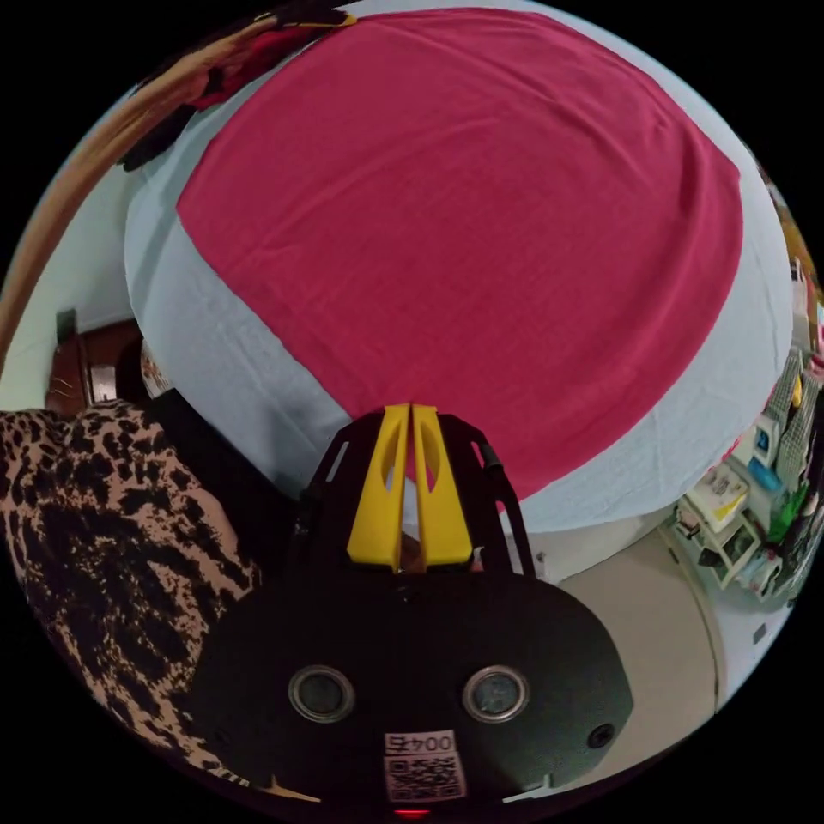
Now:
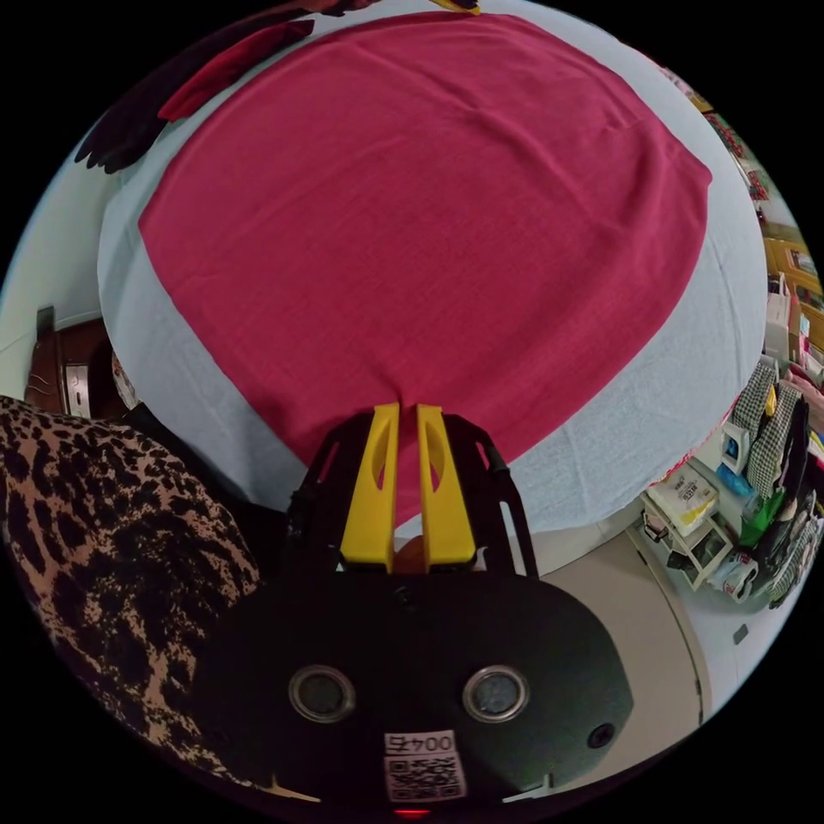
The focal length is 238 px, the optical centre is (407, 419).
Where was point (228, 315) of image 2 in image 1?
[305, 290]
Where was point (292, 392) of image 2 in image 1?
[385, 376]
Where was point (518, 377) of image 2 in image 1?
[619, 361]
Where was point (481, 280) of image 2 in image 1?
[587, 265]
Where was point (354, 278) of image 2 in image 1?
[466, 252]
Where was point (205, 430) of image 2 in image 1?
[264, 424]
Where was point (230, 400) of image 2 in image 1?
[301, 388]
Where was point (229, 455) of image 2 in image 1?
[294, 451]
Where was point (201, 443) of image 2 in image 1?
[257, 438]
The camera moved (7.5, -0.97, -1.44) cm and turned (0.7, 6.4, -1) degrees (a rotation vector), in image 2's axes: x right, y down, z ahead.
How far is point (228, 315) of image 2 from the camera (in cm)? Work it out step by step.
In image 1: (305, 290)
Lens distortion: too large to triangulate
Depth by eye ≈ 19.6 cm
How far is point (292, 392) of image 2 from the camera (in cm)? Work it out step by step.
In image 1: (385, 376)
Lens distortion: too large to triangulate
Depth by eye ≈ 22.7 cm
